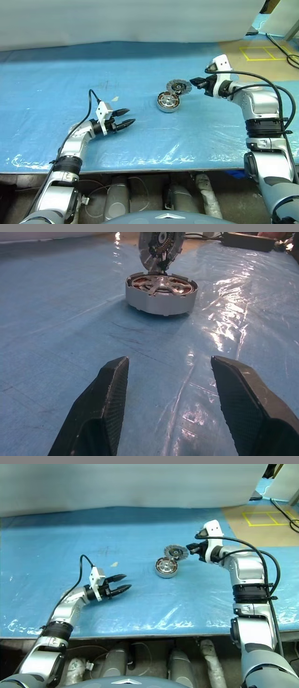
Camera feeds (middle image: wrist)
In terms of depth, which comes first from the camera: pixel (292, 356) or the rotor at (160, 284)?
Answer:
Going with pixel (292, 356).
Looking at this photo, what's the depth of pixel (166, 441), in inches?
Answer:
Around 4.2 inches.
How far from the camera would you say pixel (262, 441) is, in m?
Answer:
0.063 metres or so.
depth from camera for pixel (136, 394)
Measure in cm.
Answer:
Close to 13.1 centimetres.
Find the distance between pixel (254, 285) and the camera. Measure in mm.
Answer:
Somewhere near 364 millimetres.
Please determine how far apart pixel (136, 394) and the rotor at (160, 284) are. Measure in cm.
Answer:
Straight line: 14.3 centimetres.
